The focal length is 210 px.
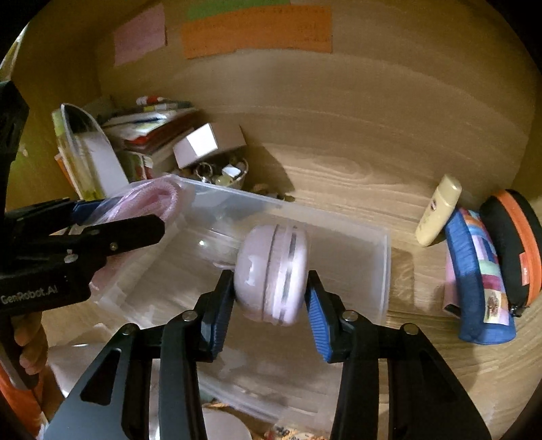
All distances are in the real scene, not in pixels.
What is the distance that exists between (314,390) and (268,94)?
0.320m

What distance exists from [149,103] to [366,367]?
38.9 cm

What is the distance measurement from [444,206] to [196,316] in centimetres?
26.8

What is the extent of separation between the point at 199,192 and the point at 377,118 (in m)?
0.226

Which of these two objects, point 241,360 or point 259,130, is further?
point 259,130

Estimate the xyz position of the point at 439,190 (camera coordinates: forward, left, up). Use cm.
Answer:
(18.9, -20.9, 4.2)

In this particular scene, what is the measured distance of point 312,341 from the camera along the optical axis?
164mm

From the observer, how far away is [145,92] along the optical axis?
26.4 cm

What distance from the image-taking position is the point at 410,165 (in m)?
0.219

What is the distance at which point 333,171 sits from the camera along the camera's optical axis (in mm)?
271

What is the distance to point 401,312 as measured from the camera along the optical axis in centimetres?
17.3

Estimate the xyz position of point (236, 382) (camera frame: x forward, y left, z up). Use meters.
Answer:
(0.138, 0.026, -0.133)

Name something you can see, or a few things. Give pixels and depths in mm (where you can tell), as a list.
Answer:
- orange-black case [511, 246]
- round pale pink case [271, 274]: 101 mm
- rope bag [148, 200]
- yellow bottle [437, 210]: 194 mm
- blue pouch [480, 281]

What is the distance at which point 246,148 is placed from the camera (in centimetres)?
29.2

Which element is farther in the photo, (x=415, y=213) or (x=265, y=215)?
(x=415, y=213)

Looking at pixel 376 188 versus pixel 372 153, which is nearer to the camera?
pixel 372 153

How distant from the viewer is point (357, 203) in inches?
11.32

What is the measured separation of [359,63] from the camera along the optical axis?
0.535 feet
